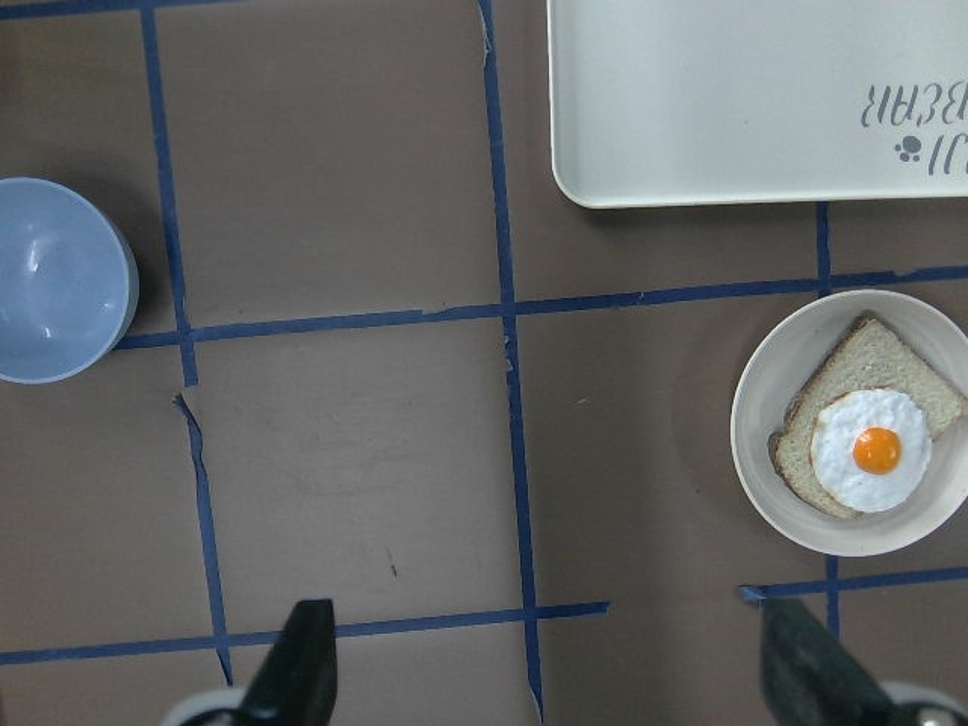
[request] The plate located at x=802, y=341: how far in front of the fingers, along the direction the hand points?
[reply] 37.1 cm
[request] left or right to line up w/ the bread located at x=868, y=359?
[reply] Right
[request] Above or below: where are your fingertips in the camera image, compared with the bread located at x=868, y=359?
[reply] Below
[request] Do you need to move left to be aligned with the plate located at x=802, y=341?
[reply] No
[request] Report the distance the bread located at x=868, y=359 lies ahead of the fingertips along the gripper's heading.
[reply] 35.9 cm
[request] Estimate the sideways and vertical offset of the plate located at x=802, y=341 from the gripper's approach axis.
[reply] Right: 21.9 cm, up: 3.4 cm
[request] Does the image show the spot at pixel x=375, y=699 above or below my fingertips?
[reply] Below
